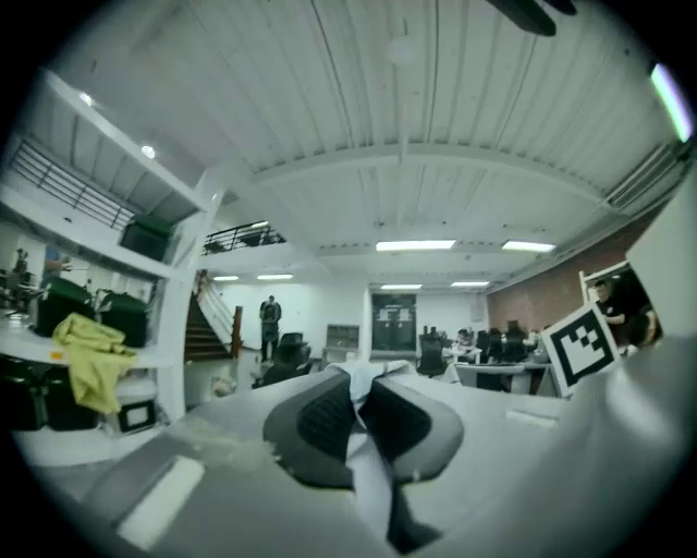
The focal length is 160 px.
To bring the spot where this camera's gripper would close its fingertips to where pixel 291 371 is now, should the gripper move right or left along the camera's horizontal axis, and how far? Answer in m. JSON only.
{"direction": "left", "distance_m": 0.403}

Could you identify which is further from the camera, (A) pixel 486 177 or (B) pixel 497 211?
(B) pixel 497 211

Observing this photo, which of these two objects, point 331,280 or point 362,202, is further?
point 331,280

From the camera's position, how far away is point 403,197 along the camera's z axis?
1846mm

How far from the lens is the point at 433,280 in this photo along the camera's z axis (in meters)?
4.51

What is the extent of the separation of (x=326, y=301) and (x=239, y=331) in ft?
7.53

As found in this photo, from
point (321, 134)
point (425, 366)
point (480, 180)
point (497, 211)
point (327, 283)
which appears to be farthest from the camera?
point (327, 283)

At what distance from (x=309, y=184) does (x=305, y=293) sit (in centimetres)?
311.2

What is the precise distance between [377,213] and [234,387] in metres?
2.60

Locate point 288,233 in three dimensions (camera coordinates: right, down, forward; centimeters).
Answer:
(-104.3, -81.5, 248.1)

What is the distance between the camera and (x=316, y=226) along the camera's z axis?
262.4 centimetres

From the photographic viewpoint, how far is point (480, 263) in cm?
353.0

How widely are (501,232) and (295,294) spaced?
4.92 m

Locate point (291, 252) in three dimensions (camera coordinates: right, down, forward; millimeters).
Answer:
(-1415, -736, 3610)

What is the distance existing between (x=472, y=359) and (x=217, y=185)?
16.113 ft

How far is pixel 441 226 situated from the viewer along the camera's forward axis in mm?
2386

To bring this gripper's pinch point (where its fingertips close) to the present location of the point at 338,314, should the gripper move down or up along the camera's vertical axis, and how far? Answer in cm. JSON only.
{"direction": "down", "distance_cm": 72.0}

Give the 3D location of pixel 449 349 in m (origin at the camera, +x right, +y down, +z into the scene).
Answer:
(1.986, 1.342, 2.970)

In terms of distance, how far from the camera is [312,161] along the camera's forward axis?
1.38m

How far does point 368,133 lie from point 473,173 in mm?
1206

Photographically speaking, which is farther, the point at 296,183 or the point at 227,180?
the point at 296,183

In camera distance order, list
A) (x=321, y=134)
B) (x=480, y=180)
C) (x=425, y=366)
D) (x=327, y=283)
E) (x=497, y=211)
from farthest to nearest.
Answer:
(x=327, y=283), (x=425, y=366), (x=497, y=211), (x=480, y=180), (x=321, y=134)

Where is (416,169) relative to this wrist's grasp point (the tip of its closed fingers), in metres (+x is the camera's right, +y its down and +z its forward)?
(0.669, -1.273, 1.359)

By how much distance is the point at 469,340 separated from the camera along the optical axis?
2.96m

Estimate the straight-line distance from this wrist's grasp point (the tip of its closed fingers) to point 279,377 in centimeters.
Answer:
105.3

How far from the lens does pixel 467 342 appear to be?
2914mm

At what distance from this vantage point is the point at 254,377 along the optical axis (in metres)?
1.54
